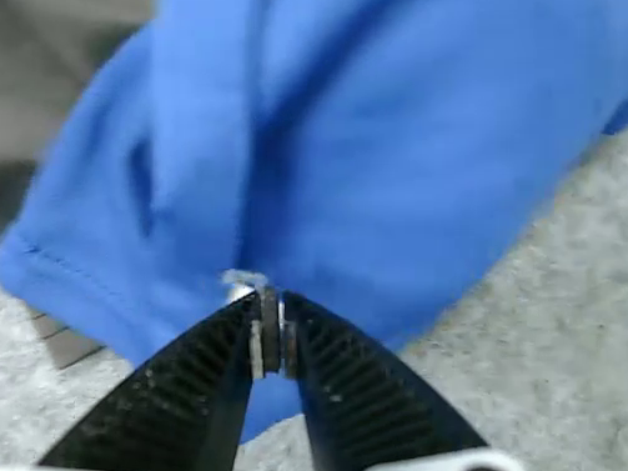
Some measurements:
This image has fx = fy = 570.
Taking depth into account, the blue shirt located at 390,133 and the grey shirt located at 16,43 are 11 cm apart.
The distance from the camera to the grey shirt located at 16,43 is 16 cm.
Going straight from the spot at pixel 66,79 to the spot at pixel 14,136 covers 2 cm.
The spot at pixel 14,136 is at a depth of 16 cm.
